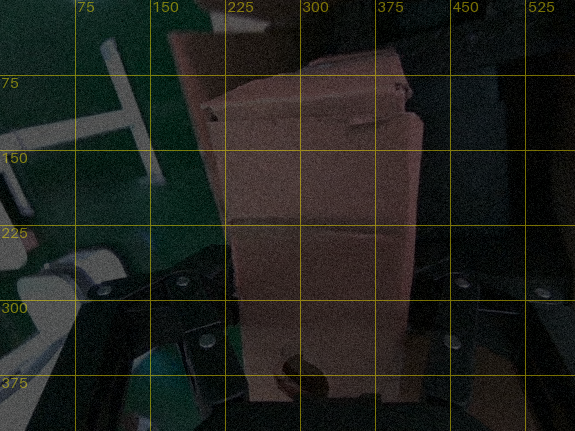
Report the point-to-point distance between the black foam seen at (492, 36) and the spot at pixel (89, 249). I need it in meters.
1.92

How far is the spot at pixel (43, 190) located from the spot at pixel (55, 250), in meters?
0.33

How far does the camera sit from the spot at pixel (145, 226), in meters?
1.71

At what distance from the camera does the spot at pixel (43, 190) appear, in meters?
1.91

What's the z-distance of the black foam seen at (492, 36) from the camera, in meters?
0.35

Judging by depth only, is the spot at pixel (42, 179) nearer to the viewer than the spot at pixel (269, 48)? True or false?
false

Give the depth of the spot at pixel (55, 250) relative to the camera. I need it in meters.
2.03

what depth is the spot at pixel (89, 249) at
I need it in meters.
1.87

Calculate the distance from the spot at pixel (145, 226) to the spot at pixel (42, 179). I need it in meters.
0.62

